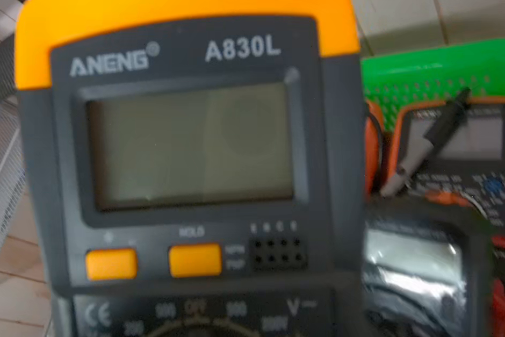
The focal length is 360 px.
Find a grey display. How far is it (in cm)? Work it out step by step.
Location: (192, 148)
Edges: (92, 157), (290, 139)
Size in the image = sqrt((290 - 92)**2 + (157 - 139)**2) = 199 px
Actual size ~ 3.8 cm
Depth = focal length * actual size / size in the image = 360 * 3.8 / 199 = 6.9 cm
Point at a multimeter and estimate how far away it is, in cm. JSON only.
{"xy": [188, 76], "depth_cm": 6.8}
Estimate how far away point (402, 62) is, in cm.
27.7
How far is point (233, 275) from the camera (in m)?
0.068
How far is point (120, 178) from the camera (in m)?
0.070
